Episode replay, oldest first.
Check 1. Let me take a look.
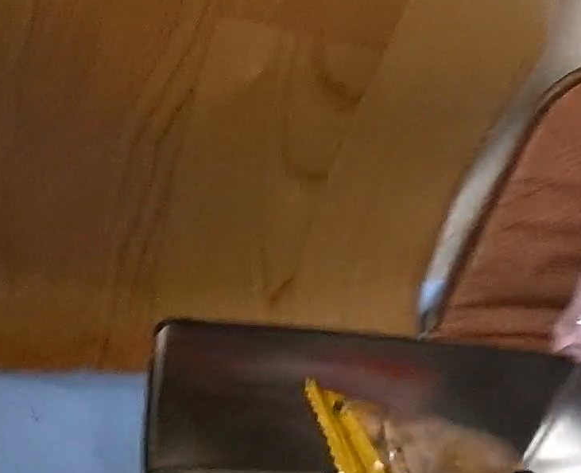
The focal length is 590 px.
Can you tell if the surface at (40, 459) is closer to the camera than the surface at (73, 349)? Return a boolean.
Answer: True
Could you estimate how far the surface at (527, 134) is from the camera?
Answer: 0.346 m.
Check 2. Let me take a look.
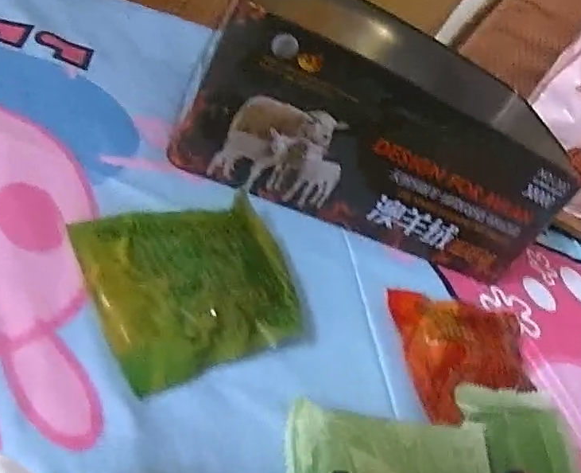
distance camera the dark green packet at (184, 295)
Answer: 0.203 m.
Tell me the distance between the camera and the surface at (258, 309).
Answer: 0.214 m.
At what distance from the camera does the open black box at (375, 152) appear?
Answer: 0.267 m.
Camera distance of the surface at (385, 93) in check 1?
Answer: 0.309 m.
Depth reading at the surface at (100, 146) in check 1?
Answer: 0.288 m.
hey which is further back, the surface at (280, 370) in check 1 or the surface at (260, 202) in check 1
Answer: The surface at (260, 202) in check 1.
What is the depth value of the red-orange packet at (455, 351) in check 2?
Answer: 0.248 m.
